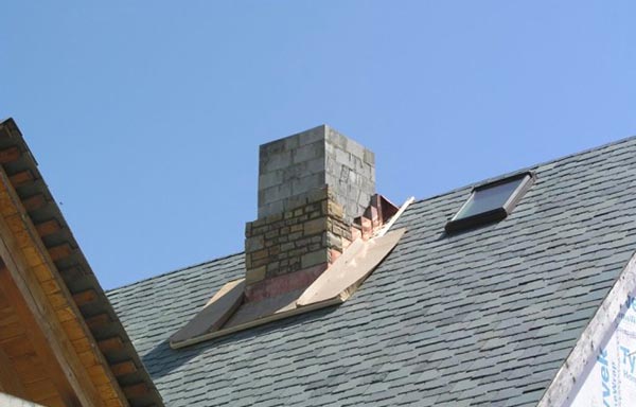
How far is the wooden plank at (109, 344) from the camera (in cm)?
1017.2
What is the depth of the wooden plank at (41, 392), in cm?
1009.4
